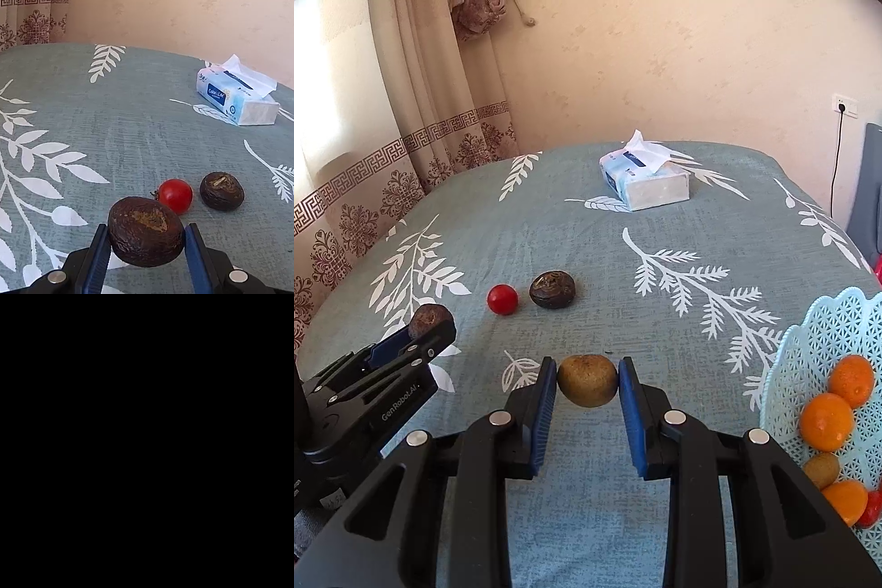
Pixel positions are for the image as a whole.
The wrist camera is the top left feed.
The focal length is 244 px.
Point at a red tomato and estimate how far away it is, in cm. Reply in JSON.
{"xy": [176, 195], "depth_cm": 18.6}
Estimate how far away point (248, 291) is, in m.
0.068
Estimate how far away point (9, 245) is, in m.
0.146
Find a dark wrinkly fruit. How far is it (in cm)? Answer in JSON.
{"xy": [146, 238], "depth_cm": 10.9}
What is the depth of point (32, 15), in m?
0.576
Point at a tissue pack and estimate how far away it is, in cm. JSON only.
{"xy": [237, 97], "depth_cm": 32.4}
